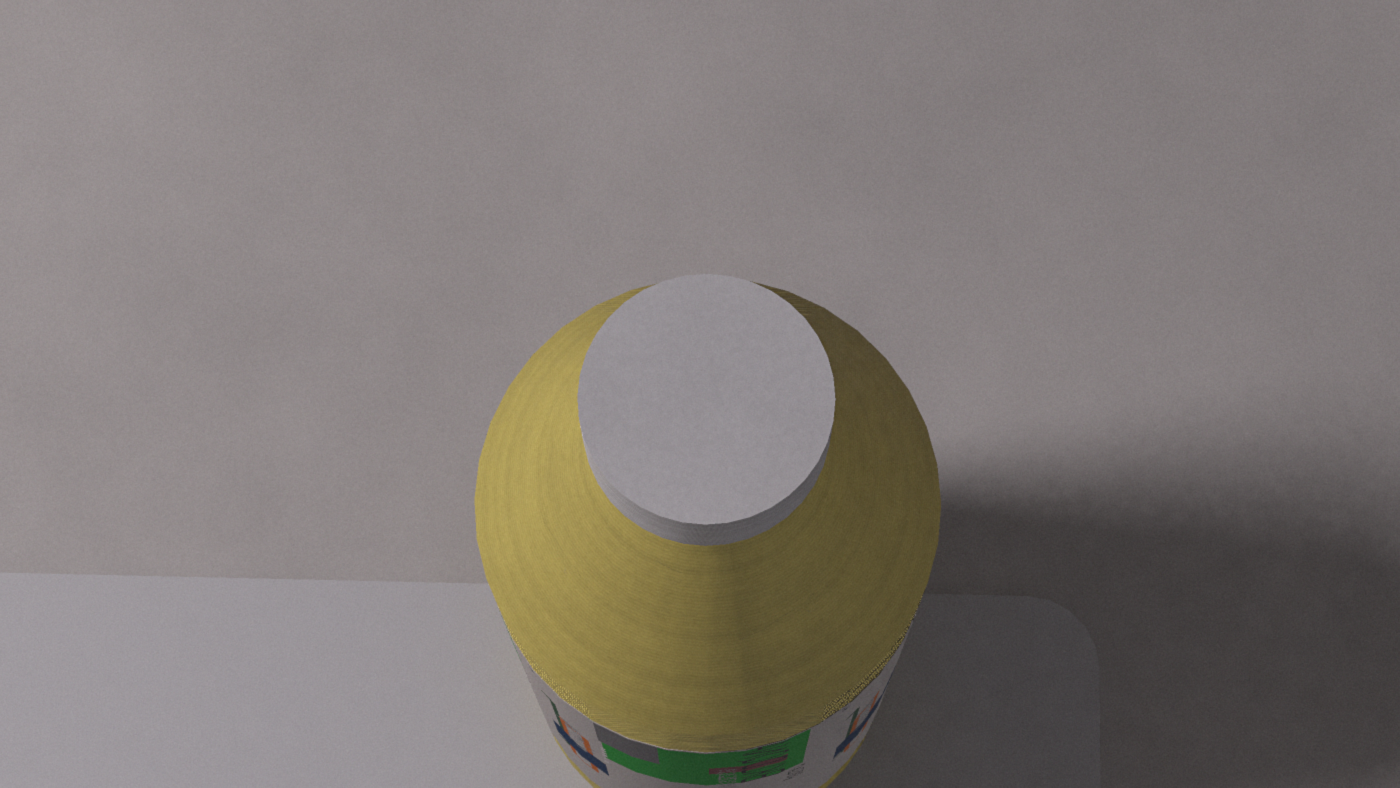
Out of the bottle at column 708, row 534 and pixel column 856, row 715, the one further from the camera is pixel column 856, row 715.
In this image, pixel column 548, row 151 is behind pixel column 807, row 644 by roughly seven inches.
Between pixel column 808, row 566 and pixel column 864, row 733, the one that lies farther from the camera is pixel column 864, row 733.
Seen from the camera, pixel column 914, row 456 lies at a depth of sixteen inches.
Going straight from pixel column 856, row 715 to pixel column 276, row 374 covers six inches.
The camera's distance to pixel column 276, row 374 comes out to twenty-two inches.
The segment joining pixel column 807, row 644 and pixel column 864, row 733 has a length of five inches.
